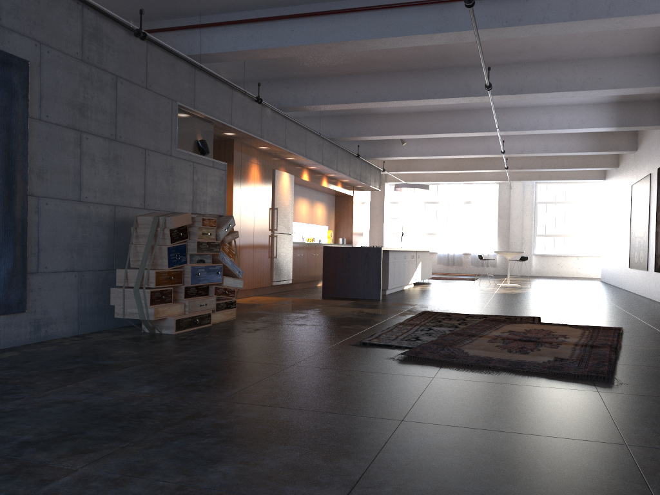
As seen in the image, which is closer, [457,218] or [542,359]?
[542,359]

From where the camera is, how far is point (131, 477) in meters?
2.24

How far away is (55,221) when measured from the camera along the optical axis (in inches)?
212

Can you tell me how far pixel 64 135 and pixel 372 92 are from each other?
567 centimetres

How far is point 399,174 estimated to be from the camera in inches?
847

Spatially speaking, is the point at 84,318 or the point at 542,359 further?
the point at 84,318

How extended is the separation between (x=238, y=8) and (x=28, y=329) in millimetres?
4649

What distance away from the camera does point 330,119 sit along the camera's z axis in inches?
518

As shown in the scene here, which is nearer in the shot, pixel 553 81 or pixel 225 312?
pixel 225 312

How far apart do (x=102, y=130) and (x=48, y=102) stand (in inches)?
27.9

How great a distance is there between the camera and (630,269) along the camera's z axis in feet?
47.5

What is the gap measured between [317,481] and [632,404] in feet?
7.34

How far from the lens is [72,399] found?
3345 millimetres

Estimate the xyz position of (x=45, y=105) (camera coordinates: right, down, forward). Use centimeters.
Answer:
(-284, -142, 524)

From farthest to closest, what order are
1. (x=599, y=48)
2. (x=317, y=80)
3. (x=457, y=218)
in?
(x=457, y=218) → (x=317, y=80) → (x=599, y=48)

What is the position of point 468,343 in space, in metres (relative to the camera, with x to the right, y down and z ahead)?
(1.11, 0.81, 5.54)

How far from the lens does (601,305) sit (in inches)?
406

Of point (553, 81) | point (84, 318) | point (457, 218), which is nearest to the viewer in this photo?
point (84, 318)

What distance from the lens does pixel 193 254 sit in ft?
21.0

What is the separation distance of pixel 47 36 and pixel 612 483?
5.68 m

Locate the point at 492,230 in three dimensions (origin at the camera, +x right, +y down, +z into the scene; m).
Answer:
(5.62, -1.20, 23.19)

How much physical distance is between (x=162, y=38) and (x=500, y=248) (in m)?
17.8

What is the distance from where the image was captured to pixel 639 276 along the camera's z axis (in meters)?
13.3
